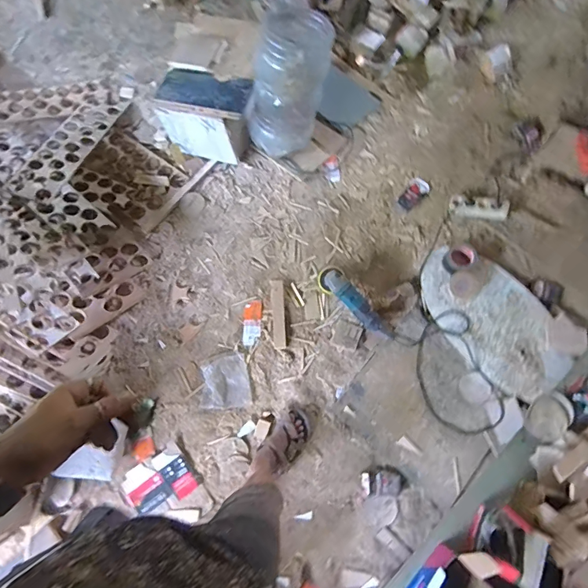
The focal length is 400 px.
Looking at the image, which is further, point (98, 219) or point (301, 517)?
point (98, 219)

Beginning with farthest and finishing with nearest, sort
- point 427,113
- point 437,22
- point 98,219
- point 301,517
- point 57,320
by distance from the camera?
1. point 437,22
2. point 427,113
3. point 98,219
4. point 57,320
5. point 301,517

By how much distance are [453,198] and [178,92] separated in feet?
3.876

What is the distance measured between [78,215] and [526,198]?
179.5 cm

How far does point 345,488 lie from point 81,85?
2.165 metres

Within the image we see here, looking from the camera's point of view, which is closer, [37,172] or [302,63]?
[302,63]

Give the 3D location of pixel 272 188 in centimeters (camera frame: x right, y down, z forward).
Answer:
(-9.2, -44.4, 171.1)

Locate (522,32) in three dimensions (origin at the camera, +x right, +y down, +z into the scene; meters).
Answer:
(1.172, -1.337, 2.069)

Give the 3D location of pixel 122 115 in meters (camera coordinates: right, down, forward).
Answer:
(-0.820, -0.853, 1.932)

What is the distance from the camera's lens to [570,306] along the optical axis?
1.513 m

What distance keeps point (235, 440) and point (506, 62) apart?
2.104 meters

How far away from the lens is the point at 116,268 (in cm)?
155.6

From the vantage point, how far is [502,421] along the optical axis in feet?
4.320

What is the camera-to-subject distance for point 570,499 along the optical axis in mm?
954

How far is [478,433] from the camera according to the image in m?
1.301

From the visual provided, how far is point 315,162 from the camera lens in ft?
5.724

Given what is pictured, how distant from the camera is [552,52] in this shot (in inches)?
80.82

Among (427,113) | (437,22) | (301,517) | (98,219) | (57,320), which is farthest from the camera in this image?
(437,22)

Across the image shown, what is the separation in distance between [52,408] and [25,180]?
1.556 meters

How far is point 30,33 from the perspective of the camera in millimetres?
2129

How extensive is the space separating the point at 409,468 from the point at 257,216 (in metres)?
1.082

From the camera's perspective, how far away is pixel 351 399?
134.0 cm

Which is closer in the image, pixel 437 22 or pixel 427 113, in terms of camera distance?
pixel 427 113
